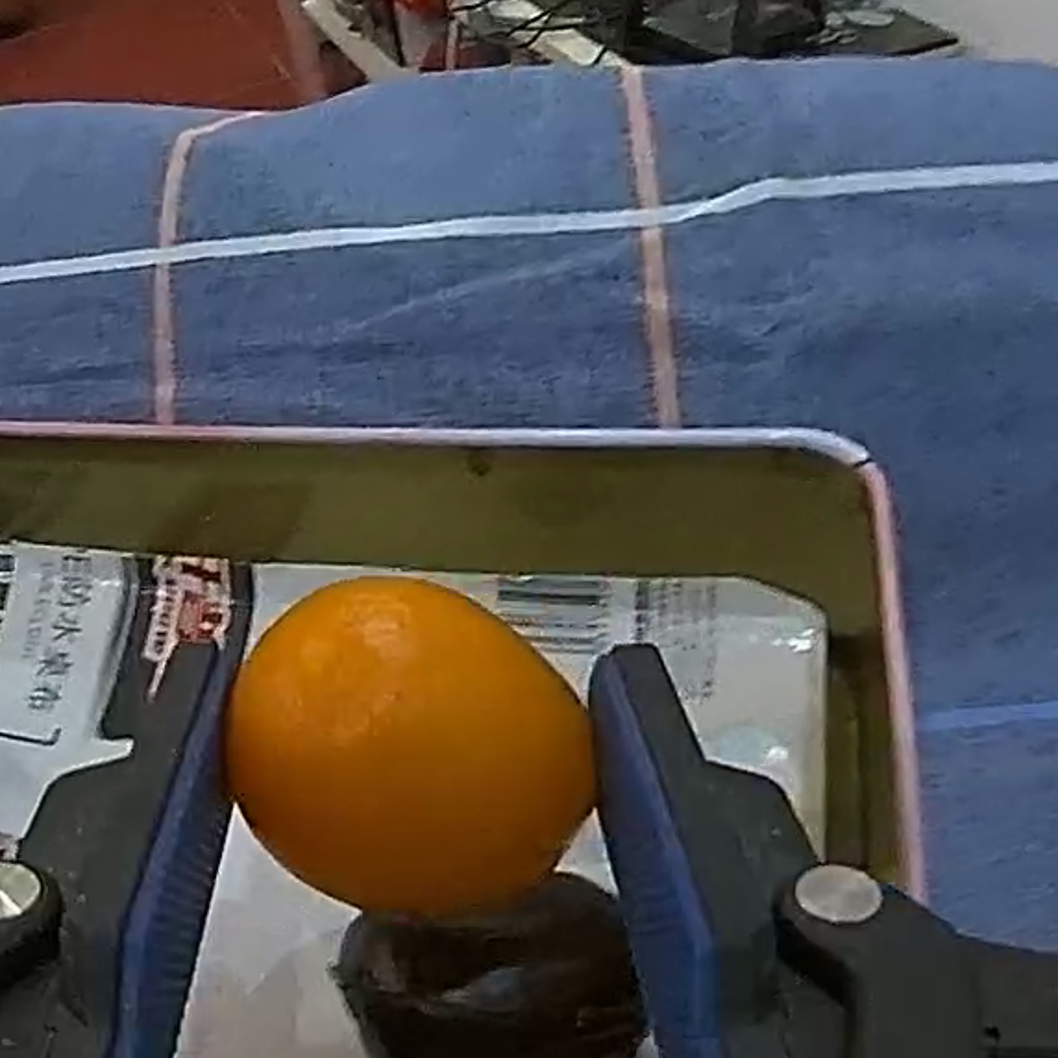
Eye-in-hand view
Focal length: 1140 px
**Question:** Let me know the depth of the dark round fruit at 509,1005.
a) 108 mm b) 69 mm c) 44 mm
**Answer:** a)

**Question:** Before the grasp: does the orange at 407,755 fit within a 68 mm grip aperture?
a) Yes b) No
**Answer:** a)

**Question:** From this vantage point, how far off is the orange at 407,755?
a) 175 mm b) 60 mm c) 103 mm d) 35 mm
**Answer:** c)

